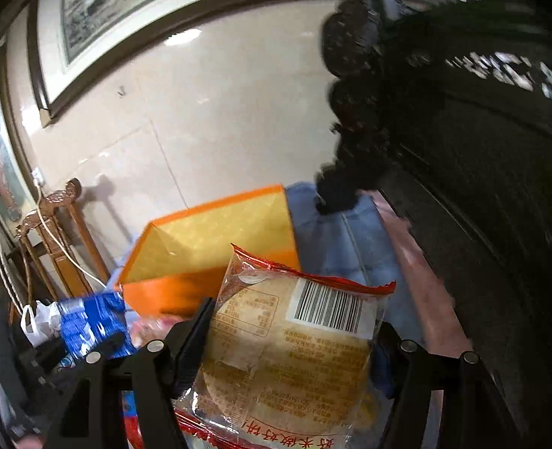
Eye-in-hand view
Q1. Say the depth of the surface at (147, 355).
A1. Close to 6.4 cm.

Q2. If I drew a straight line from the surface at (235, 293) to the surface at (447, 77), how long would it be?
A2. I get 36.6 cm.

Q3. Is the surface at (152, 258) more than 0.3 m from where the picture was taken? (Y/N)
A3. Y

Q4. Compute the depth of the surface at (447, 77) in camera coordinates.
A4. Somewhere near 20.8 cm.

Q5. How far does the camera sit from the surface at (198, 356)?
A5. The surface at (198, 356) sits about 8.1 cm away.

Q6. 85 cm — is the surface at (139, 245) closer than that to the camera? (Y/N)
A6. Y

